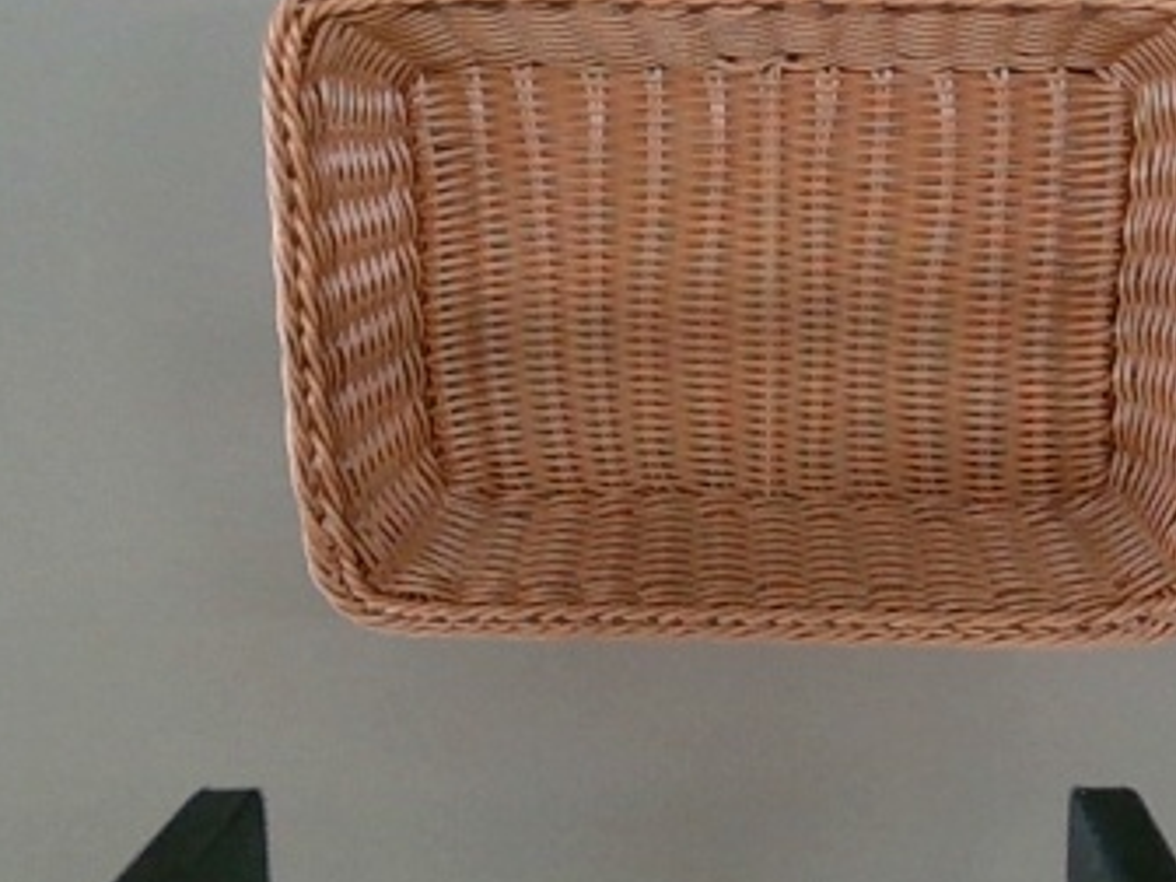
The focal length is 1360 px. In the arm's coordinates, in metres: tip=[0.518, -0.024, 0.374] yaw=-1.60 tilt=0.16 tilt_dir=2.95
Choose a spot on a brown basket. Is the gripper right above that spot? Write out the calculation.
Brown basket: pixel (733, 292)
Going straight down, the gripper lands at: (753, 228)
Offset right in the picture ≈ -0.008 m
Offset up in the picture ≈ -0.024 m
Picture right, in the arm's axes = (cos(yaw), sin(yaw)) = (cos(-1.60), sin(-1.60)) = (-0.029, -1.000)
Picture up, in the arm's axes = (-sin(yaw), cos(yaw)) = (1.000, -0.029)
Move = offset right * picture right + offset up * picture up = -0.008 * (-0.029, -1.000) + (-0.024) * (1.000, -0.029) = (-0.024, 0.009) m
Target = tip + move = (0.518, -0.024) + (-0.024, 0.009) = (0.494, -0.015) m
Distance to move = sqrt((-0.024)^2 + 0.009^2) = 0.026 m
Lined up (within 0.02 m)? 0.026 >= 0.02, so no
